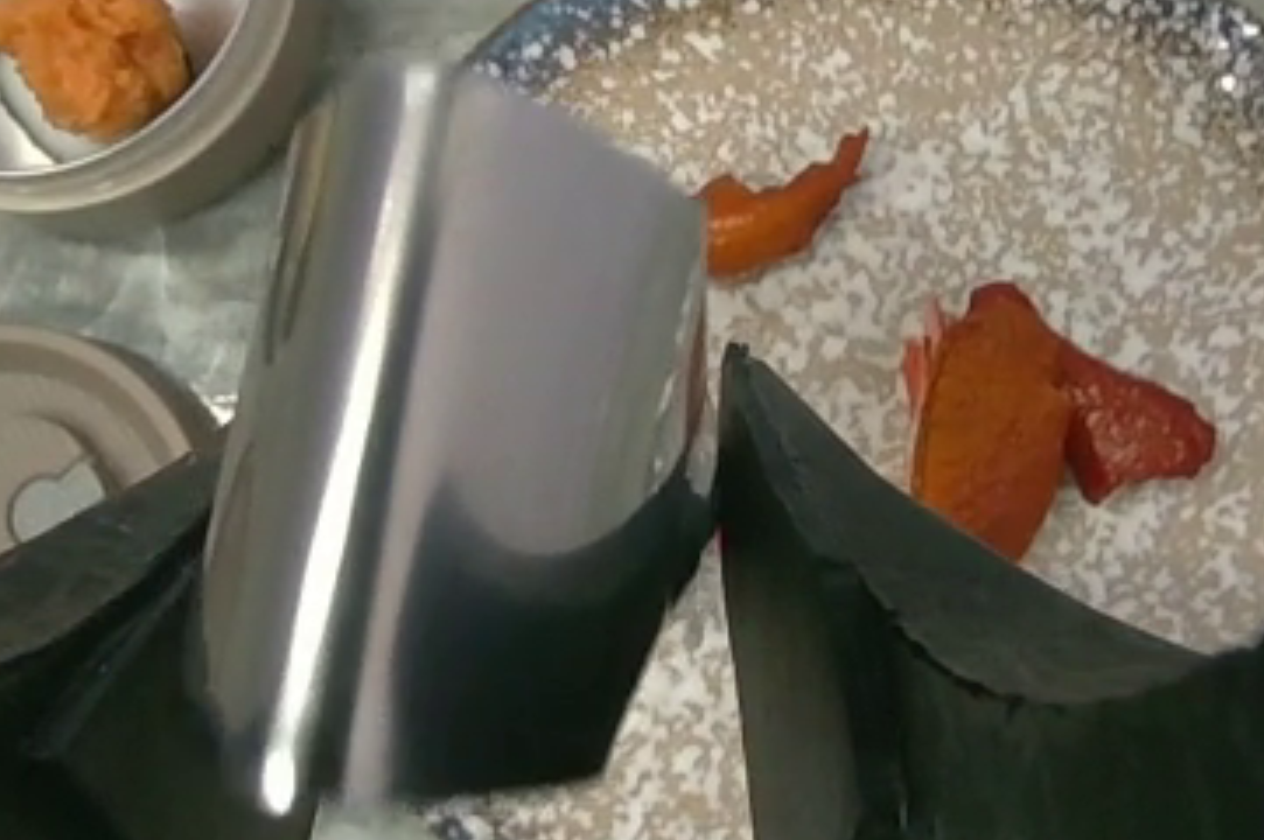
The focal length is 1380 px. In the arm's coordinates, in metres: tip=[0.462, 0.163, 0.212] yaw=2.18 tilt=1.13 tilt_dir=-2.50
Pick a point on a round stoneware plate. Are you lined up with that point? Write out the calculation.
Round stoneware plate: pixel (1101, 138)
Where the gripper would land if lowered straight down: (536, 390)
Offset right in the image ≈ 0.119 m
Offset up in the image ≈ 0.087 m
Image right, in the arm's axes = (cos(yaw), sin(yaw)) = (cos(2.18), sin(2.18)) = (-0.572, 0.820)
Image up, in the arm's axes = (-sin(yaw), cos(yaw)) = (-0.820, -0.572)
Move = offset right × image right + offset up × image up = 0.119 × (-0.572, 0.820) + 0.087 × (-0.820, -0.572) = (-0.139, 0.048) m
Target = tip + move = (0.462, 0.163) + (-0.139, 0.048) = (0.323, 0.211) m
Length of the move = √((-0.139)² + 0.048²) = 0.147 m
Lined up (within 0.02 m)? 0.147 ≥ 0.02, so no
